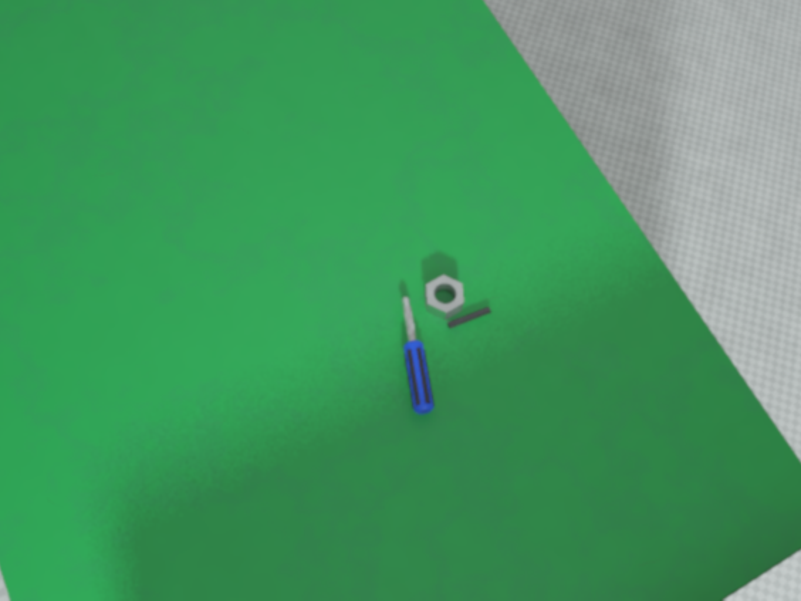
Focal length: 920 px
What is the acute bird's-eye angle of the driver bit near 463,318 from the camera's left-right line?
24 deg

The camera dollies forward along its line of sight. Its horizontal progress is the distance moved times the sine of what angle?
26 deg

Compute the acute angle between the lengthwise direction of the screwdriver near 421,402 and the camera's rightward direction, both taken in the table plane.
81 deg

